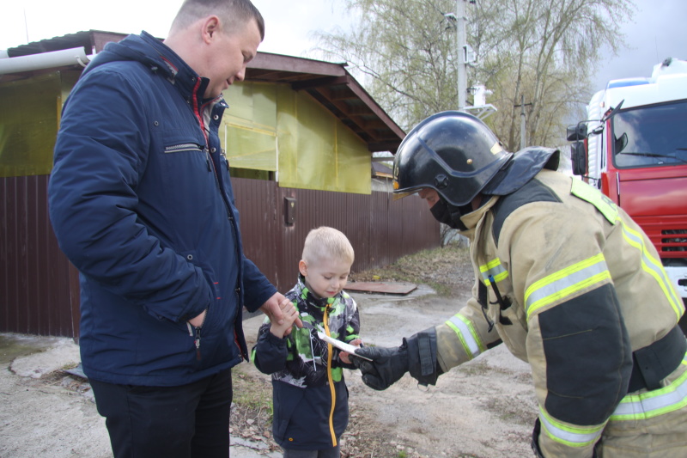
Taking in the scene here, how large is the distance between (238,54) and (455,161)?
95cm

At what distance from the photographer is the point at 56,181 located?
1.39 meters

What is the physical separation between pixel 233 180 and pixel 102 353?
19.1 feet

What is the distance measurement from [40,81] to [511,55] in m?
21.0

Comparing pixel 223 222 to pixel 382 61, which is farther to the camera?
pixel 382 61

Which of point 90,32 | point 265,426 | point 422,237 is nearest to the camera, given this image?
point 265,426

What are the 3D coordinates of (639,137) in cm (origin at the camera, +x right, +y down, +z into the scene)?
(393, -121, 631)

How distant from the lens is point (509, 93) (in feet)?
79.7

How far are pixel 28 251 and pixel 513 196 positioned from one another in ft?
18.5

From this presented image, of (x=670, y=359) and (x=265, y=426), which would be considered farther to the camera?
(x=265, y=426)

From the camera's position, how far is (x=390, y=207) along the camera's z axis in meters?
14.6

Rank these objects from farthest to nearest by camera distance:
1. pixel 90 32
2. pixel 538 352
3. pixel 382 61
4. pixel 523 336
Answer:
1. pixel 382 61
2. pixel 90 32
3. pixel 523 336
4. pixel 538 352

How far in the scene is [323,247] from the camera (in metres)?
2.57

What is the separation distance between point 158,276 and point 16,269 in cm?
520

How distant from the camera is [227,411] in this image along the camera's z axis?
210 cm

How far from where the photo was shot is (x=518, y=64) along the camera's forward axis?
22484 millimetres

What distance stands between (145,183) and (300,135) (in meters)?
7.73

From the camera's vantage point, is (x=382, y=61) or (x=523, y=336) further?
(x=382, y=61)

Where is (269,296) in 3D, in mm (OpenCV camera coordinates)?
(-353, 318, 2256)

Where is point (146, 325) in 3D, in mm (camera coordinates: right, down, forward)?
(-650, 317, 1566)

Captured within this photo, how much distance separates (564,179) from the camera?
1.69m

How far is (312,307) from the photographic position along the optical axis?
2594 mm

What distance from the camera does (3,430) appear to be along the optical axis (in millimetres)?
3367
